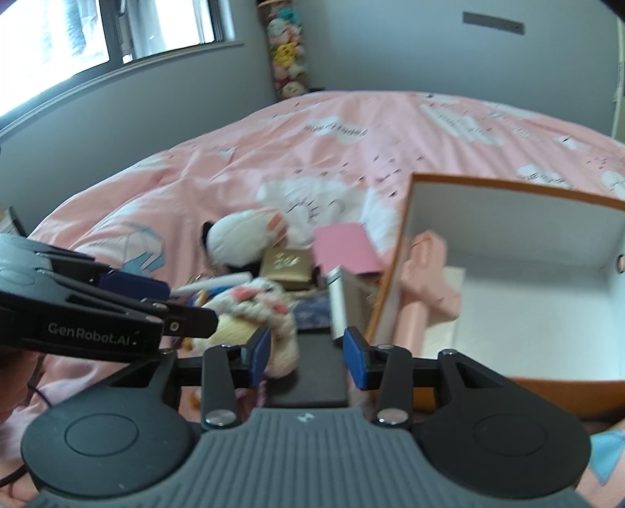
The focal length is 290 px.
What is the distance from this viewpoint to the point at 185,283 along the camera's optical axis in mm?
370

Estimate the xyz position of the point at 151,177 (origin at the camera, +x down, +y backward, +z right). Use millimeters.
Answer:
(-172, -518, -316)

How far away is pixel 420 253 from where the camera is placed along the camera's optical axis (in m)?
0.289

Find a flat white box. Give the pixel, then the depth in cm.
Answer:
[439,337], 25.4 cm

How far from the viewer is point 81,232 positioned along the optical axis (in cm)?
36.6

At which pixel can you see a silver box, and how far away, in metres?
(340, 301), 0.285 metres

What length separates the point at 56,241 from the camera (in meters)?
0.323

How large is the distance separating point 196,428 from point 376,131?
754 millimetres

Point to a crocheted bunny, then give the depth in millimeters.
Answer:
(254,301), 214 millimeters

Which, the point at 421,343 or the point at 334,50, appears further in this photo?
the point at 334,50

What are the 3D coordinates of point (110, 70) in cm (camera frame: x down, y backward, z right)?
(-97.7, -99.0, -100.4)

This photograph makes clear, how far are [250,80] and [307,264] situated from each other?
6.642 feet

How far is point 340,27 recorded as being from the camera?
161.6 cm

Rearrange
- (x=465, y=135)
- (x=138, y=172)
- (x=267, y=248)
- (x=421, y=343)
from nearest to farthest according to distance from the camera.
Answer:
1. (x=421, y=343)
2. (x=267, y=248)
3. (x=138, y=172)
4. (x=465, y=135)

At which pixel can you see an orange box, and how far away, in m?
[508,183], 0.250 m

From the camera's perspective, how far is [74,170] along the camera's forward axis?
1005mm

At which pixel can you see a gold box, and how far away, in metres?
(287,263), 0.353 metres

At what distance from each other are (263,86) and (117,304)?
2.311 meters

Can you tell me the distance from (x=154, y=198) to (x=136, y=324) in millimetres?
378

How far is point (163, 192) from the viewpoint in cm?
42.6

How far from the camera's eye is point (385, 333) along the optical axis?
0.227 m

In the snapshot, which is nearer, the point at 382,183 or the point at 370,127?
the point at 382,183

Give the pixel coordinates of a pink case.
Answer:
(346, 250)
